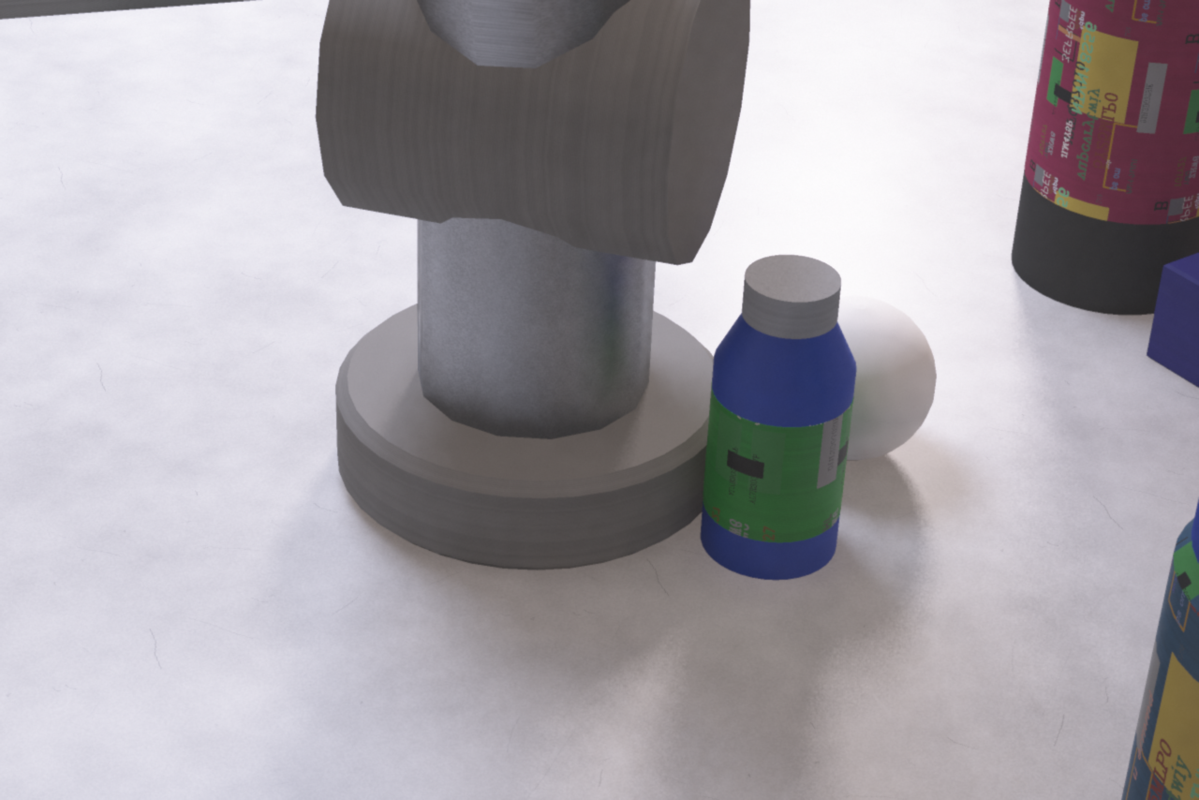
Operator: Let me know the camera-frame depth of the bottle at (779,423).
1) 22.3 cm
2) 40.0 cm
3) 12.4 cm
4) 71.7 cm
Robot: 4)
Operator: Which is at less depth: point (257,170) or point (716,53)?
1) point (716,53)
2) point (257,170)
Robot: 1)
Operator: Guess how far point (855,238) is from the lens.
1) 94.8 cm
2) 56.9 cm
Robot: 1)
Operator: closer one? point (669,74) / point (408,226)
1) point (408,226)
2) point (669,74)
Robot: 2)
